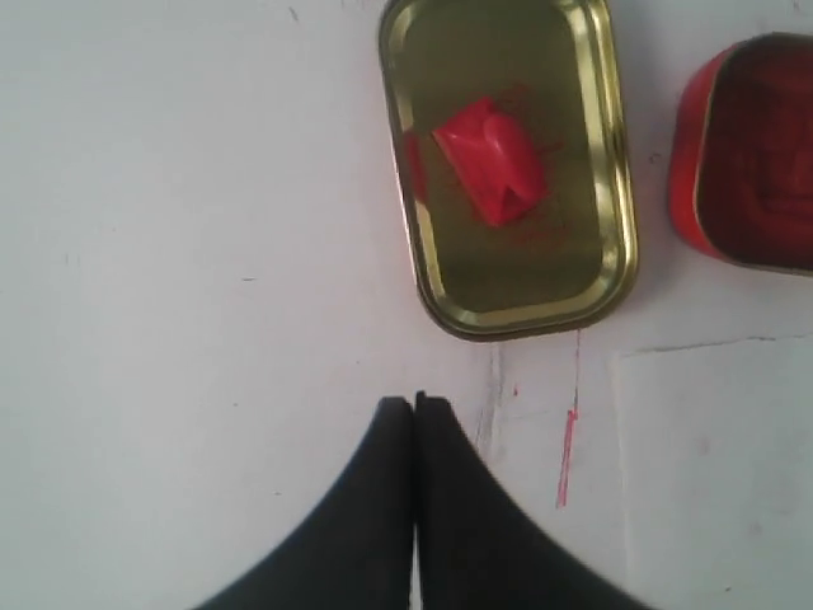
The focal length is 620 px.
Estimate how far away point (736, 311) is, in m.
0.256
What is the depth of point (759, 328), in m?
0.258
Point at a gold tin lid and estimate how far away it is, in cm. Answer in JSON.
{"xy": [549, 272], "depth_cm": 24.5}
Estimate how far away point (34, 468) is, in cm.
23.6
